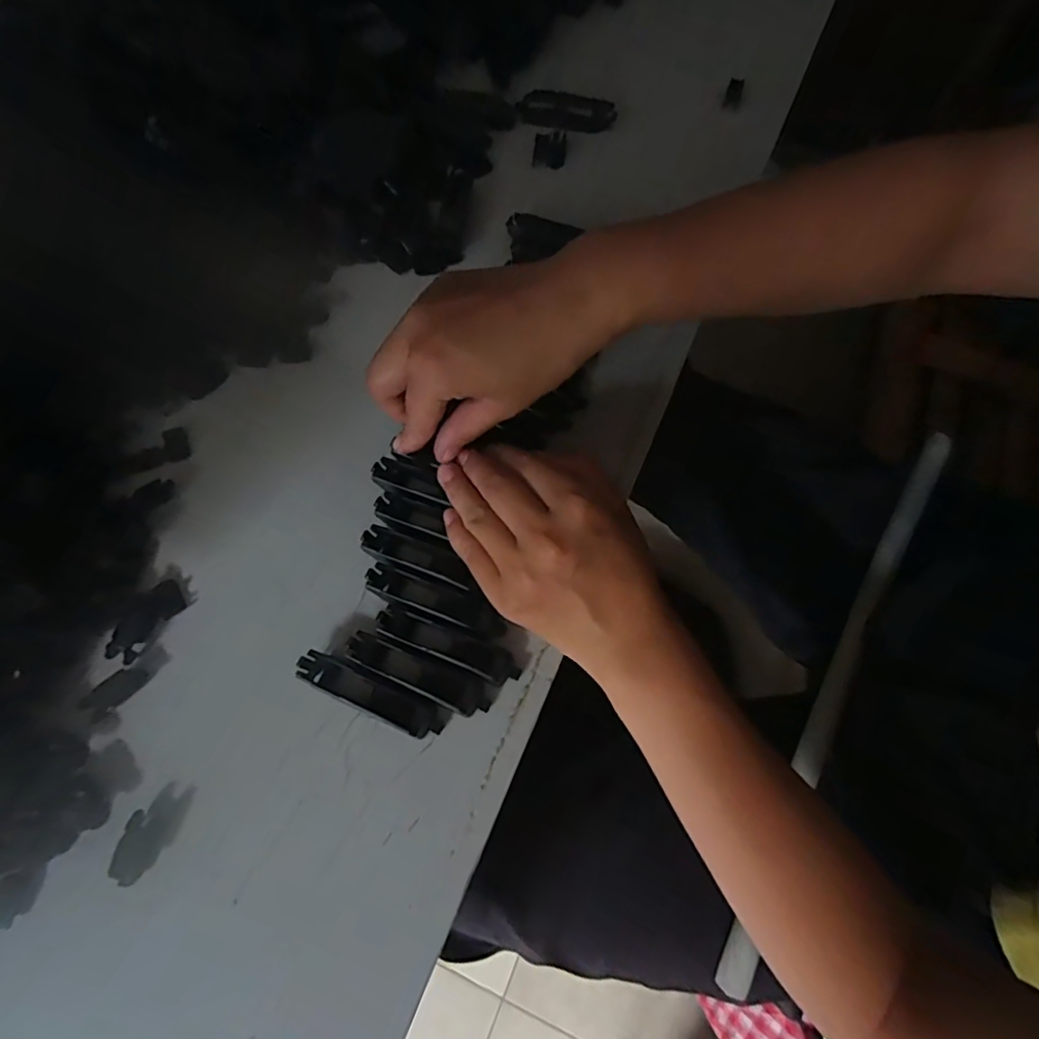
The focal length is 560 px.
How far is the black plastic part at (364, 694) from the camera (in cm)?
27.4
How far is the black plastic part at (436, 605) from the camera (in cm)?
28.9
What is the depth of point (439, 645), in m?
0.276
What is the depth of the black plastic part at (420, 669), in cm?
27.7
